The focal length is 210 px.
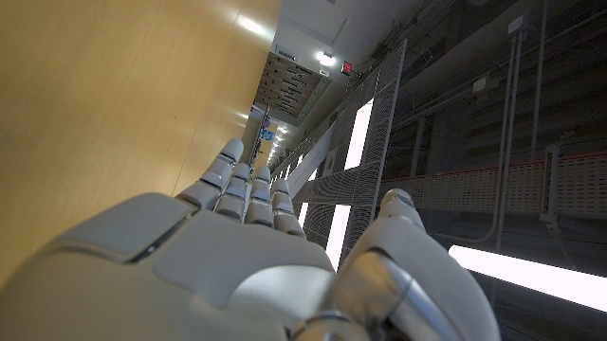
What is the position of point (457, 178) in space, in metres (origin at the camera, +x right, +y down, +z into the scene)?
(1.488, 0.025, 1.982)

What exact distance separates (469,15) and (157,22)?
4724 mm

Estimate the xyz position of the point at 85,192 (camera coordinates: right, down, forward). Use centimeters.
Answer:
(-20.3, 1.5, 20.0)

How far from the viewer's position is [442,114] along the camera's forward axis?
2885 millimetres

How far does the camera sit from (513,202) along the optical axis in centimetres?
151.0

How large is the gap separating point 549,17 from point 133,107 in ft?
10.148

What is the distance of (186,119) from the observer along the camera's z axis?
0.380 meters

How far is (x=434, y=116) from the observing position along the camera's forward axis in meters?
3.001

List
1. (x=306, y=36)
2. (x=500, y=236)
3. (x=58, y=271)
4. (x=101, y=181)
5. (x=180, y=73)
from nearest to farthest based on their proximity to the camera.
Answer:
(x=58, y=271), (x=101, y=181), (x=180, y=73), (x=500, y=236), (x=306, y=36)

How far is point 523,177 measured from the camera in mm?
1497

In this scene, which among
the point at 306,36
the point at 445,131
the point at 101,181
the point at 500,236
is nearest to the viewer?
the point at 101,181

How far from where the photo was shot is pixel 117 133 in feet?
0.715

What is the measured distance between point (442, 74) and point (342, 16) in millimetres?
2253

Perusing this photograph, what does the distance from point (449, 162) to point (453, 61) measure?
1.122 meters

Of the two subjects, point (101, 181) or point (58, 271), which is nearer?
point (58, 271)

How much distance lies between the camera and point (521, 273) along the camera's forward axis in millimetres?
1223

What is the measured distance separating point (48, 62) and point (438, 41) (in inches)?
194.75

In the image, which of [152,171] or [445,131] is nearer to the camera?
[152,171]

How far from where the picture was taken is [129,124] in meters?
0.232

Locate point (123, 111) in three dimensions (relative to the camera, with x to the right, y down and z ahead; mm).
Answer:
(-182, -62, 218)

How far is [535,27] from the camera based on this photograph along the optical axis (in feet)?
6.064

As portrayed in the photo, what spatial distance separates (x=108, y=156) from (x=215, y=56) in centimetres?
30.0

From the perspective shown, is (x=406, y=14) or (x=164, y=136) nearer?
(x=164, y=136)
